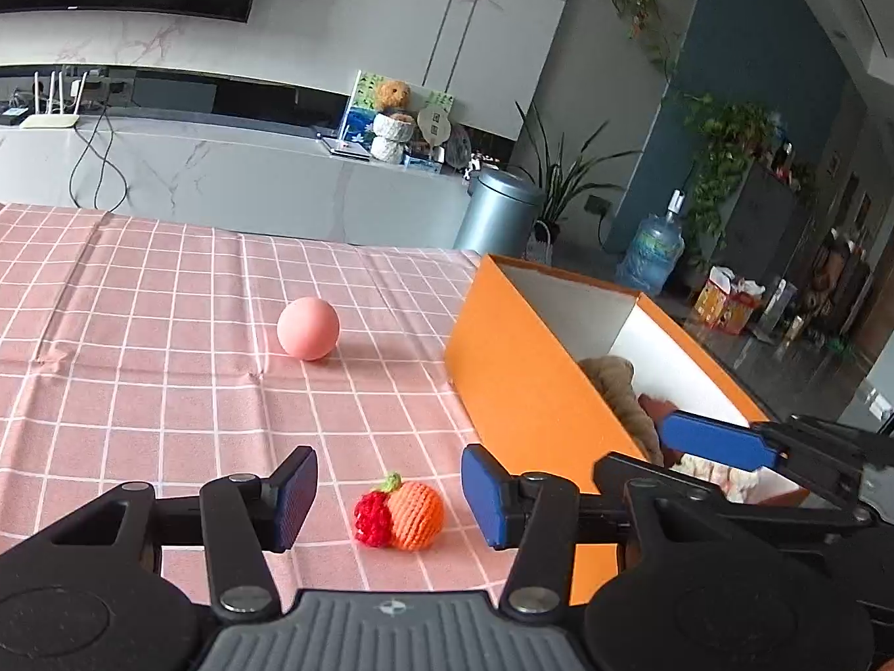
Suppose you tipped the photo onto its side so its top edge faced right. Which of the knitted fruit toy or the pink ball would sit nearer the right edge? the pink ball
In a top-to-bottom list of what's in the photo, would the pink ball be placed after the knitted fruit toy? no
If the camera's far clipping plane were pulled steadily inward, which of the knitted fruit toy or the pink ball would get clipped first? the pink ball
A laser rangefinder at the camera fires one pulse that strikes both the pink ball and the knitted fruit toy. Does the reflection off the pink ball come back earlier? no
